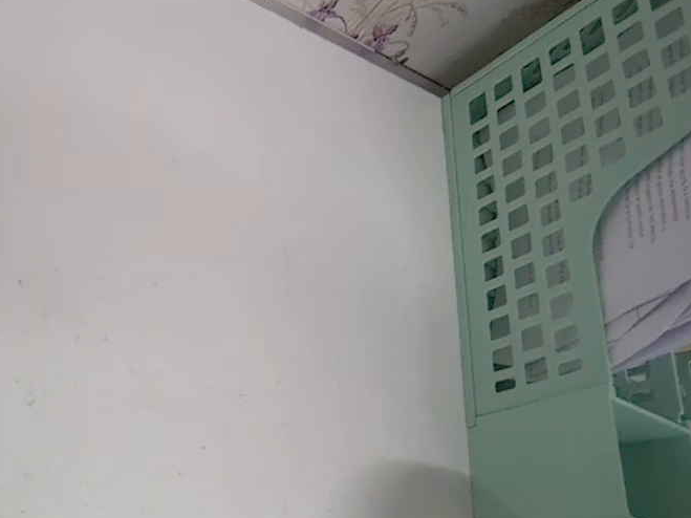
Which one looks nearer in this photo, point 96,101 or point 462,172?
point 96,101

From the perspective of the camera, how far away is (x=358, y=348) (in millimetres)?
459

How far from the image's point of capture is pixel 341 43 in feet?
1.962

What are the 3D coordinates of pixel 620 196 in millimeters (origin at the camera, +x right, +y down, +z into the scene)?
(152, -31, 502)

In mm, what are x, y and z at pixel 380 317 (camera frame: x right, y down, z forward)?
(17, 37, 486)

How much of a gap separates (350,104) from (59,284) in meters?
0.282

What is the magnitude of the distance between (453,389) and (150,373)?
235mm

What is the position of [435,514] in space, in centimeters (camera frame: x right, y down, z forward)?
(5.0, 14.7, 45.7)

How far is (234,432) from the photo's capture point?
36.9 centimetres

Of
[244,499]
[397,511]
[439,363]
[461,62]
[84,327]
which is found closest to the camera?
[84,327]

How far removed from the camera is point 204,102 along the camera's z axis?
0.442 m

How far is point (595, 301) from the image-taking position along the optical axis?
0.482m

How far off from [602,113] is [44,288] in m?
0.372

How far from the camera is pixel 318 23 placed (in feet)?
1.940

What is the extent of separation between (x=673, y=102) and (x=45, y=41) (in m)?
0.363

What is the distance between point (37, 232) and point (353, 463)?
0.220 m

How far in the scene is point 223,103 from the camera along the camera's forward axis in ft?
1.488

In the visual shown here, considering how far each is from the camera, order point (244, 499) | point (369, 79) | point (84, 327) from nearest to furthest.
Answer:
point (84, 327) → point (244, 499) → point (369, 79)

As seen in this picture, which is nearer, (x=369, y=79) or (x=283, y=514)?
(x=283, y=514)

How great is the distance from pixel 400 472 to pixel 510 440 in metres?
0.076

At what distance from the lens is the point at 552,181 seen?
1.770 feet

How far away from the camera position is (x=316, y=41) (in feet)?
1.788

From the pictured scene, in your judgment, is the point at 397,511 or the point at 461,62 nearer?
the point at 397,511
